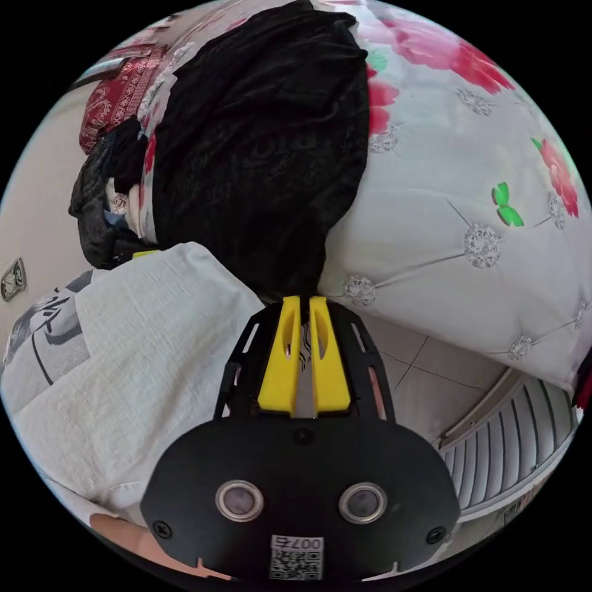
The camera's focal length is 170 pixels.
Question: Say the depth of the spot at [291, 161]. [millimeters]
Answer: About 122 millimeters from the camera.

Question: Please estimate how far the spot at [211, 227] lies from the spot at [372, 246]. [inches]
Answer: Around 8.3 inches.

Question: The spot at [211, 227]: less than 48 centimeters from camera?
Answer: yes

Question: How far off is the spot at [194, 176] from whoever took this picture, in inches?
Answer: Somewhere near 7.5 inches.

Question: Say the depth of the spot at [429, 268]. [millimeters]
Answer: Roughly 105 millimeters.

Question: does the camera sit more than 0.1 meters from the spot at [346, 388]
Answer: no

